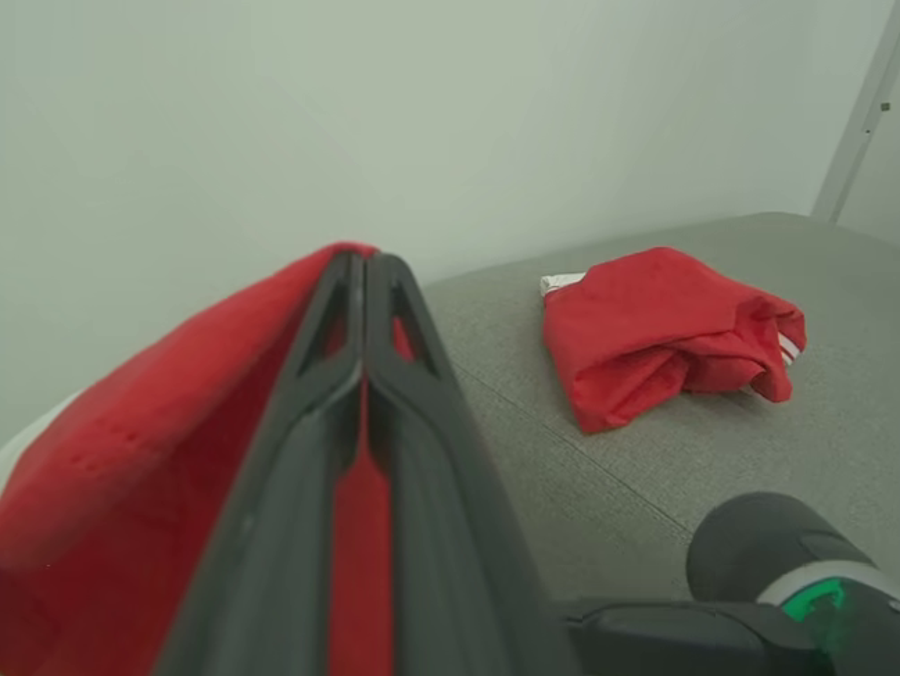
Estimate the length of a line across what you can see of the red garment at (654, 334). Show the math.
Physical size ≈ 21.9 cm
Edge pixels: (551, 351), (799, 311)
Size in pixels = √((799 − 551)² + (351 − 311)²) = 251 px
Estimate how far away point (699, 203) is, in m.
1.21
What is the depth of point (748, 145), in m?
1.23
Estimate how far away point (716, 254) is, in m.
0.92
